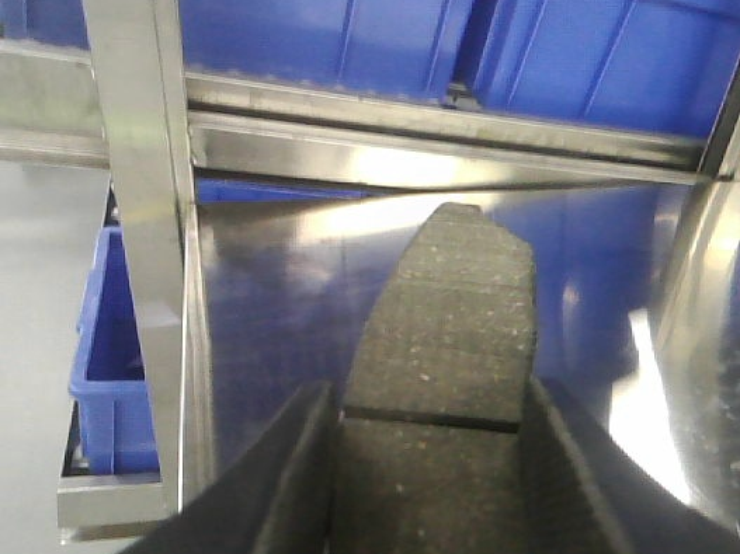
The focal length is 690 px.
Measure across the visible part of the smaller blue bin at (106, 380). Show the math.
Actual span ≈ 27.2 cm
Endpoints: (89, 275), (122, 473)
Span in the image = √((122 - 89)² + (473 - 275)²) = 201 px
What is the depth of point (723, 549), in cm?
7.0
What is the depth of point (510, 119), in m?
0.726
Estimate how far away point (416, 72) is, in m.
0.763
